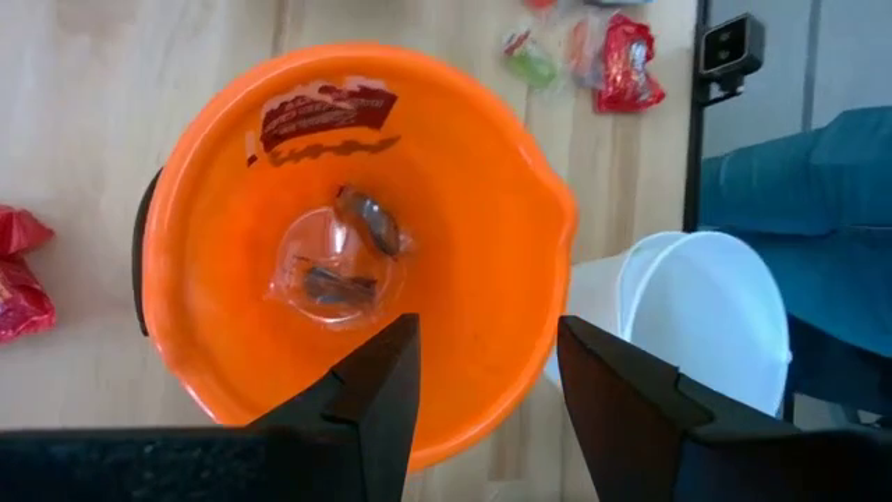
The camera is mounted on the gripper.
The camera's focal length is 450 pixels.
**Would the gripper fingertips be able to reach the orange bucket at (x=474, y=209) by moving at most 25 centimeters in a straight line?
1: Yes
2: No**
1

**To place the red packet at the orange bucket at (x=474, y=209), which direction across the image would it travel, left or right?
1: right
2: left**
2

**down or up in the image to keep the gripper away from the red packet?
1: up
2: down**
2

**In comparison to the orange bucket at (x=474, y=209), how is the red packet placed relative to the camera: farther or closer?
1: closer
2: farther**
2

